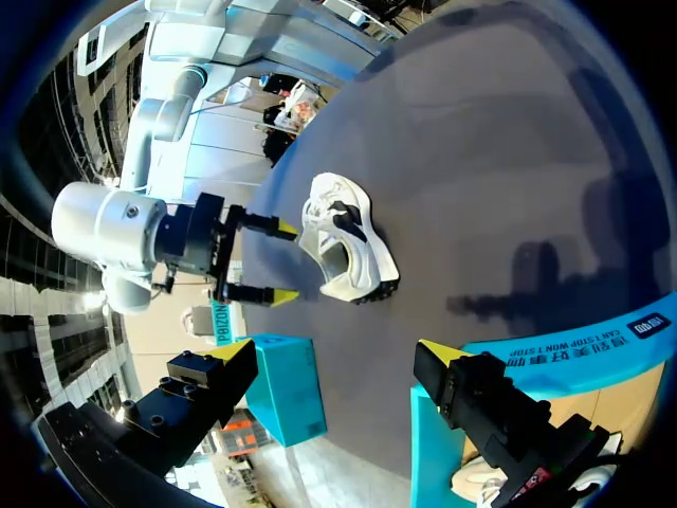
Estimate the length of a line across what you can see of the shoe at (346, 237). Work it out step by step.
Physical size ≈ 12.1 cm
Opposite edges: (307, 253), (372, 227)
Size in pixels = √((372 - 307)² + (253 - 227)²) = 70 px
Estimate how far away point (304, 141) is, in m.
0.63
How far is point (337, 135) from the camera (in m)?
0.50
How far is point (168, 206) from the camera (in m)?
1.74
